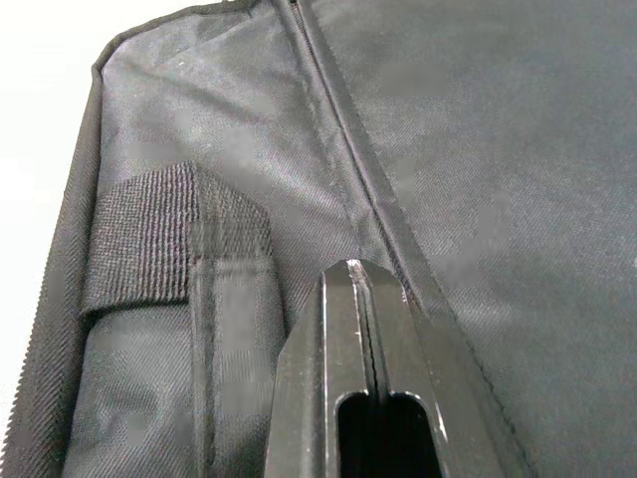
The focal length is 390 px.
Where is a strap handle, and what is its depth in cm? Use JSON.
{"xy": [180, 259], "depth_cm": 9.8}
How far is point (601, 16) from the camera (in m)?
0.136
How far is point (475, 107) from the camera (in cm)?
12.3
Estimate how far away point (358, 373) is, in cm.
6.0
